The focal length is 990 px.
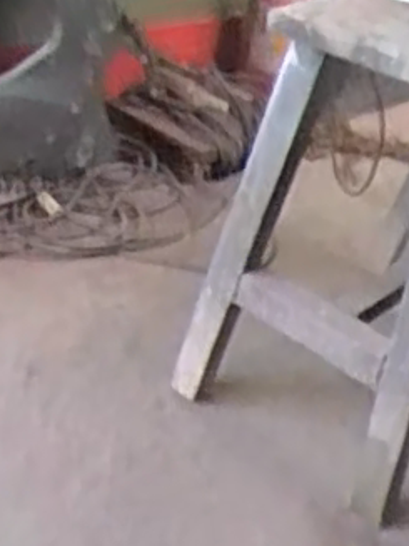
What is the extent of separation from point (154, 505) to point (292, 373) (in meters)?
0.33

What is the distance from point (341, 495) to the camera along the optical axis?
1.34m

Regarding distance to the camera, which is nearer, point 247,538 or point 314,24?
point 314,24

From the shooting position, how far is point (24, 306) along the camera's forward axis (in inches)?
62.86

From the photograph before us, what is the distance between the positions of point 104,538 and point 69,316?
0.46 meters

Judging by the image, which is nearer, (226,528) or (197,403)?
(226,528)

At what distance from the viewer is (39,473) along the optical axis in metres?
1.29

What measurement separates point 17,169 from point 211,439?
2.090ft

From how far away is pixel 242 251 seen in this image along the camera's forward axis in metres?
1.28

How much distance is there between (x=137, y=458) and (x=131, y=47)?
888 millimetres

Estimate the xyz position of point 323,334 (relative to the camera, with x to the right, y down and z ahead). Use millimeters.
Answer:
(146, 76, 1253)

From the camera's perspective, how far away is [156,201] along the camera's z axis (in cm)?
195.0

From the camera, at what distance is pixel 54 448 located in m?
1.35

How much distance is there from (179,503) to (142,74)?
0.99 m

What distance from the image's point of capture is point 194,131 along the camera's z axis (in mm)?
2017

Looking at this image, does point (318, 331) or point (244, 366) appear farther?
point (244, 366)

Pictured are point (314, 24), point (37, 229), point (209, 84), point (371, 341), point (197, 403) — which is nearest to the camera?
point (314, 24)

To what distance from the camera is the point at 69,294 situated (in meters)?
1.64

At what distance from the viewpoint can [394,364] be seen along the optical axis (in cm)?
121.4

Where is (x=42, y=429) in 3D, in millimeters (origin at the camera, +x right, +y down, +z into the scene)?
(-223, 216, 1366)

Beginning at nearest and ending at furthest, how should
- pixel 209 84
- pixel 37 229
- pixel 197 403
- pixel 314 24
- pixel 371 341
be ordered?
pixel 314 24
pixel 371 341
pixel 197 403
pixel 37 229
pixel 209 84

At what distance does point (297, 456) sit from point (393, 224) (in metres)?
0.57

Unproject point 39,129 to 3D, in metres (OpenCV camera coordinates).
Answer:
(-0.295, -0.256, 1.752)
